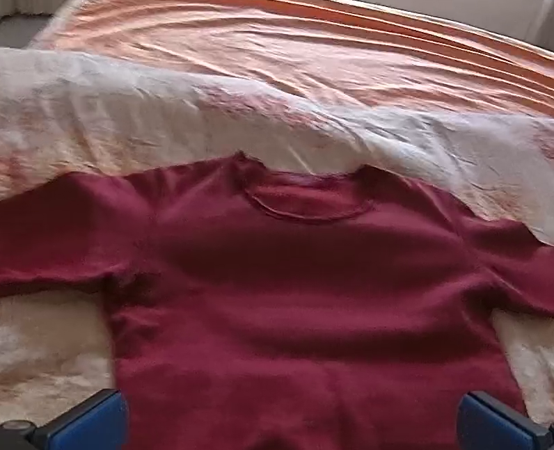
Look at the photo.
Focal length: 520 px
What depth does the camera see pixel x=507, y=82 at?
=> approximately 117.1 cm
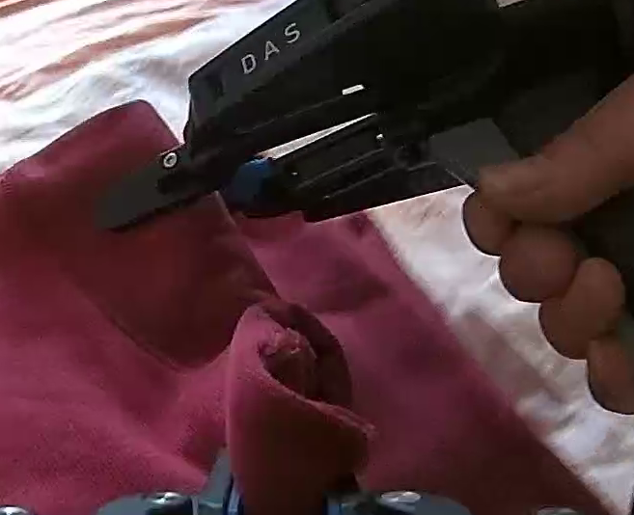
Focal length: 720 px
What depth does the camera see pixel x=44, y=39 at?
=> approximately 79.5 cm
